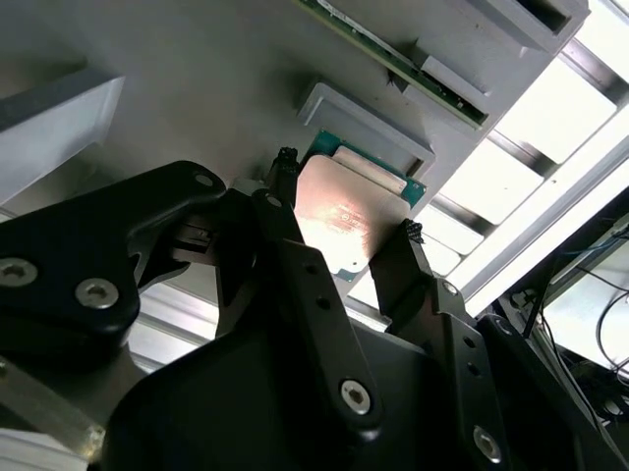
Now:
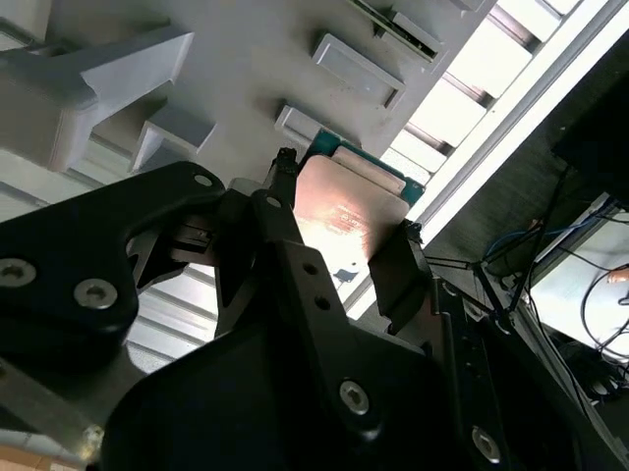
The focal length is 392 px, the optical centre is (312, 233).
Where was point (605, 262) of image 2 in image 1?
[624, 282]
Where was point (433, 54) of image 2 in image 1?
[481, 117]
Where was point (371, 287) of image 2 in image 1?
hidden
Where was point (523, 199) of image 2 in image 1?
hidden
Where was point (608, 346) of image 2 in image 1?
[625, 367]
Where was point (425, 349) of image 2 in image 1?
on the gripper
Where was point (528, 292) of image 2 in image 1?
[541, 313]
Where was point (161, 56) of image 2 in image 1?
[59, 124]
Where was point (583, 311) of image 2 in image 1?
[599, 332]
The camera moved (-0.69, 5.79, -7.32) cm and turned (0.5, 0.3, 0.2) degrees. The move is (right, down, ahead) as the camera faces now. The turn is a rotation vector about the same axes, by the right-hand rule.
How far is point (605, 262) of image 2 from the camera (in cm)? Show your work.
Same point in image 1: (624, 282)
Lens distortion: small
Without the rotation = (624, 282) rotated by (-0.5, -0.3, -0.2) degrees = (621, 284)
Parallax in y = 284 - 262 = 22 px
Pixels from centre = 284 - 233 = 51 px
Depth = (focal length * move down - pixels from centre * move ahead) / parallax = (392 * 5.79 - 51 * (-7.32)) / 22 = (2269.68 - (-373.32)) / 22 = 2643 / 22 = 120.1 cm
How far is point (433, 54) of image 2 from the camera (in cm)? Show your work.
Same point in image 1: (481, 117)
Lens distortion: small
Without the rotation = (481, 117) rotated by (-0.5, -0.3, -0.2) degrees = (478, 120)
Parallax in y = 120 - 54 = 66 px
Pixels from centre = 120 - 233 = -113 px
Depth = (focal length * move down - pixels from centre * move ahead) / parallax = (392 * 5.79 - (-113) * (-7.32)) / 66 = (2269.68 - 827.16) / 66 = 1442.52 / 66 = 21.9 cm
